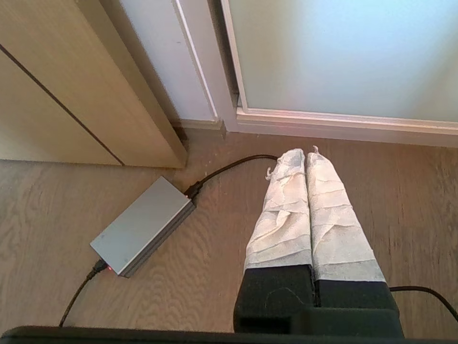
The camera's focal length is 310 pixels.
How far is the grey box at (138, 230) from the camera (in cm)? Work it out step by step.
Physical size: about 21.7 cm
Edges: (106, 264), (179, 190)
Apparent size = sqrt((179 - 106)^2 + (264 - 190)^2) = 104 px
Distance from the camera = focal length * physical size / apparent size = 310 * 21.7 / 104 = 64.7 cm
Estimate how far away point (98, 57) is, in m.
0.44
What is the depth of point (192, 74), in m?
0.63
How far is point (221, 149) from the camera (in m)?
0.83
